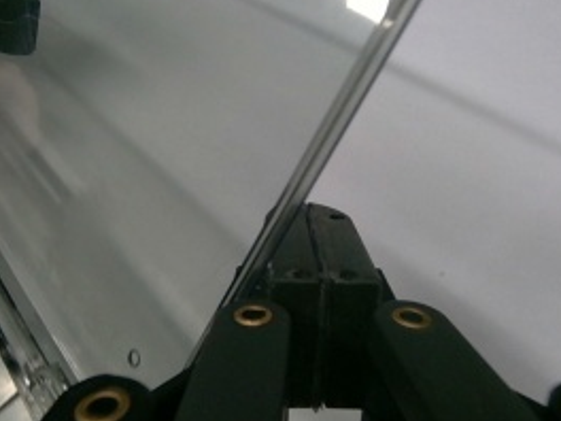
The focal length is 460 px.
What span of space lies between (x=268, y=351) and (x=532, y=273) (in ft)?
0.354

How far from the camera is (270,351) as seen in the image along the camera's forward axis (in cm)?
6.1

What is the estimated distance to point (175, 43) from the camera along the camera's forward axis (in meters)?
0.231

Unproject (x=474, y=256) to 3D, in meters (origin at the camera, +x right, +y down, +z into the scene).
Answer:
(0.059, 0.014, 0.144)

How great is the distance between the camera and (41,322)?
6.11 inches

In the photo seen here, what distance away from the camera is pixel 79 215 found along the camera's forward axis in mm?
179

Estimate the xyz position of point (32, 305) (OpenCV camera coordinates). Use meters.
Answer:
(-0.088, 0.034, 0.160)

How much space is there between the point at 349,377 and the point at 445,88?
0.470ft

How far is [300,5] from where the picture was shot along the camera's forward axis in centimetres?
23.0

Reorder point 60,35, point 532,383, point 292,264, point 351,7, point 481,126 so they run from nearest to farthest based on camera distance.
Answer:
point 292,264 → point 532,383 → point 481,126 → point 351,7 → point 60,35

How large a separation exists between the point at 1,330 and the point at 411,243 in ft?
0.459

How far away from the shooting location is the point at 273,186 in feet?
0.563

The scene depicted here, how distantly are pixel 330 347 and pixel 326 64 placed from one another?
0.511 ft

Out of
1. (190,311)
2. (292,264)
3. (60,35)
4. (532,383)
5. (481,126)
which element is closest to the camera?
(292,264)

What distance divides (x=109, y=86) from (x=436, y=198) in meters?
0.161

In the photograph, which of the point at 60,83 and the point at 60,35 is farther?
the point at 60,35

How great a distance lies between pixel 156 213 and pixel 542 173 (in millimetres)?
136

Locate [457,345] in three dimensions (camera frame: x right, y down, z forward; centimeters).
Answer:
(2.4, 1.8, 6.4)

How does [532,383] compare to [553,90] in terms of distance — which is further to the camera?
[553,90]

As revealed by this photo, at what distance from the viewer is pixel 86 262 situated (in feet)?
0.546

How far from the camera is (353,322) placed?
0.075 metres

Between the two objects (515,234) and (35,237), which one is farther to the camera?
(35,237)

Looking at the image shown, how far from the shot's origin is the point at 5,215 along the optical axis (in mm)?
187
